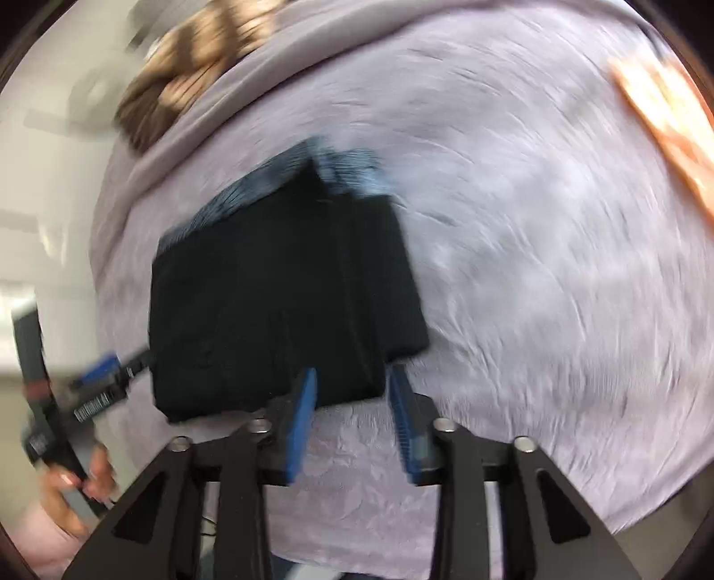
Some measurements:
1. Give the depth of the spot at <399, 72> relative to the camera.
18.0 centimetres
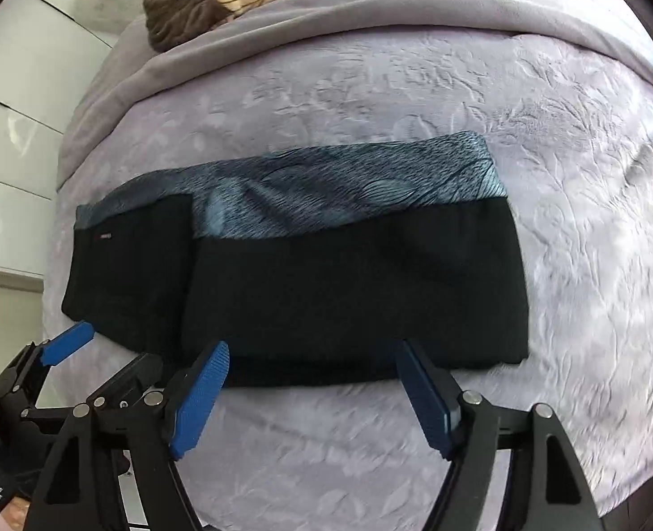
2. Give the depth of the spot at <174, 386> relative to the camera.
7.5 centimetres
